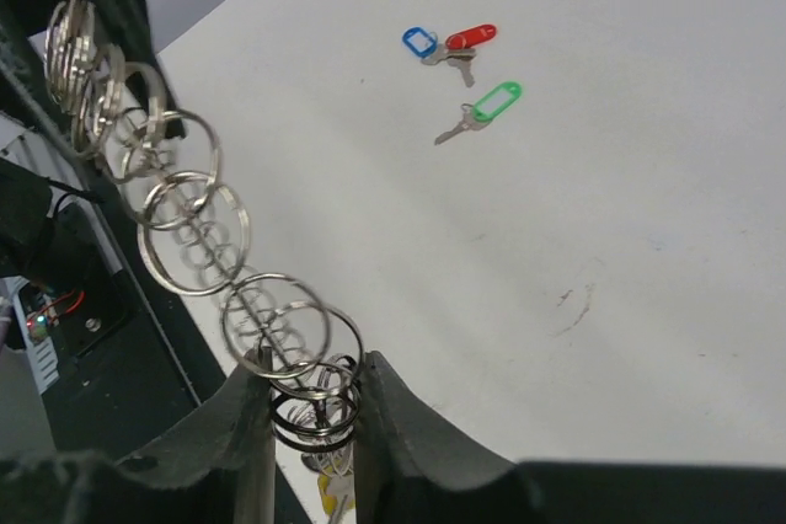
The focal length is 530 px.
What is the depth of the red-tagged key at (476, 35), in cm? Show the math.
Actual size ≈ 4.9 cm
Edge pixels: (445, 45), (496, 30)
Apparent size = sqrt((496 - 445)^2 + (45 - 30)^2) = 53 px
Depth = focal length * actual size / apparent size = 530 * 4.9 / 53 = 49.0 cm
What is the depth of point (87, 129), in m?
0.152
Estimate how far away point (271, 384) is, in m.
0.118
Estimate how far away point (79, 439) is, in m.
0.459
